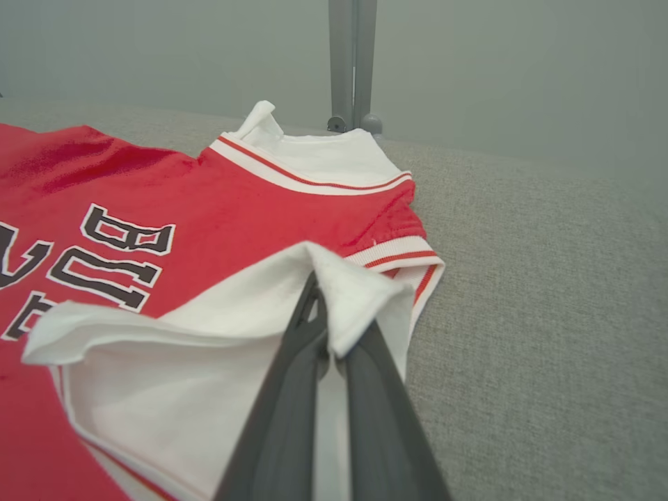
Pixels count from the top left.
Please tell me the depth of point (529, 463) as seen from the camera.
[A] 21 centimetres [B] 5 centimetres [C] 8 centimetres [D] 13 centimetres

[D]

how far past point (485, 230) is point (362, 113), depth-wise
[A] 61 centimetres [B] 90 centimetres [C] 41 centimetres

[C]

What's the depth to point (648, 68)?
[A] 46 centimetres [B] 19 centimetres [C] 29 centimetres [D] 12 centimetres

[A]

how far between point (648, 68) and point (485, 230)
[A] 47 centimetres [B] 28 centimetres [C] 80 centimetres

[A]

